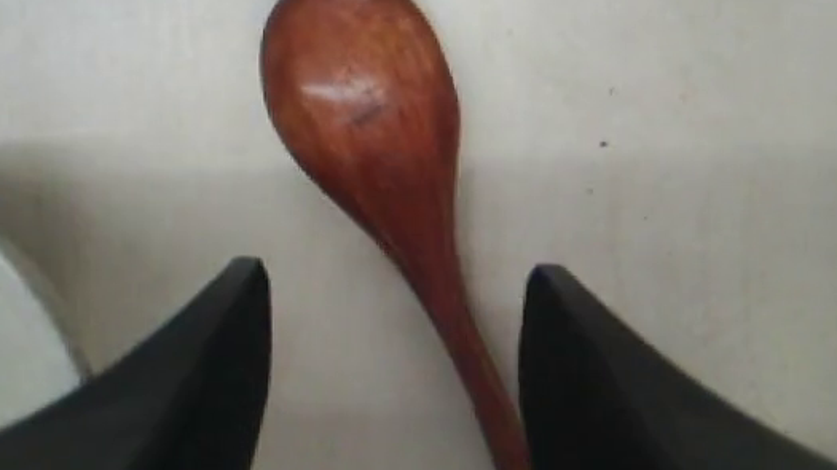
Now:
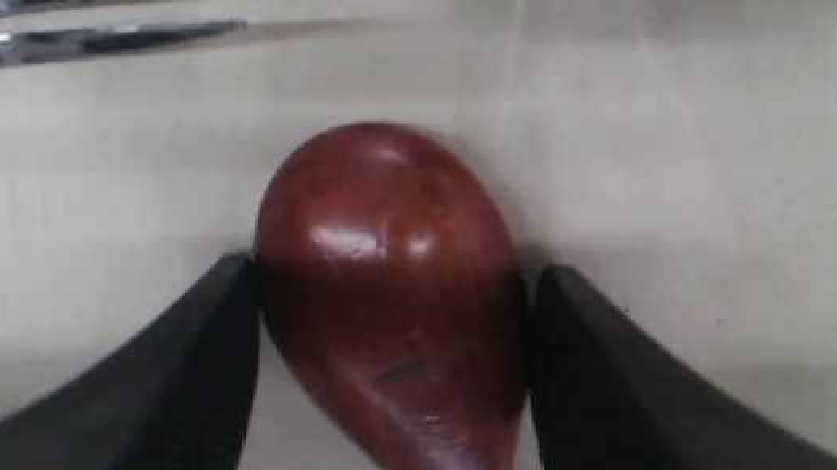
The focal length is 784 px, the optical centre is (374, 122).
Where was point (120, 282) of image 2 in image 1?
[238, 75]
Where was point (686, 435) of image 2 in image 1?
on the gripper
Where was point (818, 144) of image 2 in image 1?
out of view
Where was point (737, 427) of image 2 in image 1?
on the gripper
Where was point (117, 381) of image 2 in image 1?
on the gripper
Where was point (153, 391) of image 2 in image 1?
on the gripper
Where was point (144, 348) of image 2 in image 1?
on the gripper
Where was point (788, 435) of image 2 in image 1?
on the gripper
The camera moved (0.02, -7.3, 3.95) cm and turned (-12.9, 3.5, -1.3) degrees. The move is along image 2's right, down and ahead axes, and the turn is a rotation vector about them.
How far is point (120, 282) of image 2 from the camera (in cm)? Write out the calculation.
In image 1: (238, 75)
Lens distortion: small
With the camera's turn undone = (238, 75) rotated by (12.9, -3.5, 1.3) degrees = (184, -113)
Shift in y = -113 − 282 = -395 px
Pixels from centre = -113 − 122 = -235 px
Depth = (focal length × move down − pixels from centre × move ahead) ÷ shift = (784 × (-7.3) − (-235) × 3.95) ÷ (-395) = (-5723.2 − (-928.25)) ÷ (-395) = -4794.95 ÷ (-395) = 12.1 cm
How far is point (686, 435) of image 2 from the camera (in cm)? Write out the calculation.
In image 1: it moves with the camera, so can't triangulate
Estimated depth ≈ 7.2 cm
